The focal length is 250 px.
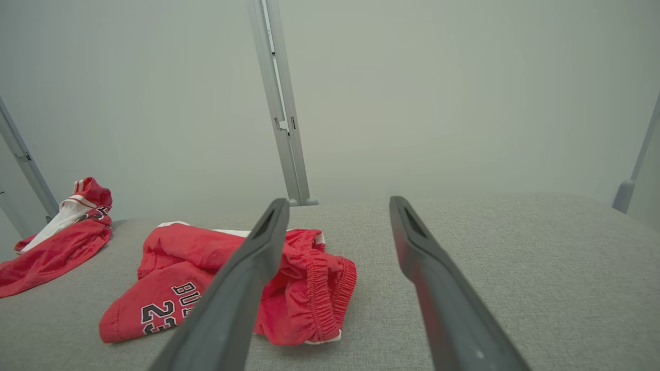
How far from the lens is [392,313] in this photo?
0.829 ft

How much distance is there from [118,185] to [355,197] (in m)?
0.853

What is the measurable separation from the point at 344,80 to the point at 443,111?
28.0cm

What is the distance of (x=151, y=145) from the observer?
2.712ft

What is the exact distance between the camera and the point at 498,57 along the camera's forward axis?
621 mm

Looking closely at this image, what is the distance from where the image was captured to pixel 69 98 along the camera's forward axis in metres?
0.793

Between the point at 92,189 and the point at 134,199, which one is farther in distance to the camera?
the point at 134,199

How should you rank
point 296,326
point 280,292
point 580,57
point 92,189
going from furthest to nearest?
point 580,57 > point 92,189 > point 280,292 > point 296,326

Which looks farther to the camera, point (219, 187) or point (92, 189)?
point (219, 187)

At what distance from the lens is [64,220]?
0.468 m

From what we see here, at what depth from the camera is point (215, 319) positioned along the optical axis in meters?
0.060

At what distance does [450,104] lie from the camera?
67.5 centimetres

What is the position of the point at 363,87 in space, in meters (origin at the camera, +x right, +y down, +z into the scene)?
(0.093, -0.262, 0.685)

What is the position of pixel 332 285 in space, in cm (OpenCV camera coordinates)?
(0.4, 9.6, 24.1)

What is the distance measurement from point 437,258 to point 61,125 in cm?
124.1

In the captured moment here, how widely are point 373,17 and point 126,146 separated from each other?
2.839 ft

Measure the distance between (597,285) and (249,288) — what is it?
0.363m

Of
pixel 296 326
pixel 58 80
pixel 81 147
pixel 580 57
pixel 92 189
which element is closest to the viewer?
pixel 296 326

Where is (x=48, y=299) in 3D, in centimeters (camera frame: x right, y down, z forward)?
(-39.1, 16.1, 33.2)

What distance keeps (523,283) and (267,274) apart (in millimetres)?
302

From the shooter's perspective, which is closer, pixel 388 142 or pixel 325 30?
pixel 325 30

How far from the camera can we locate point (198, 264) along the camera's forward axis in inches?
11.44

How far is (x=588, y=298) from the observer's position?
24.0cm
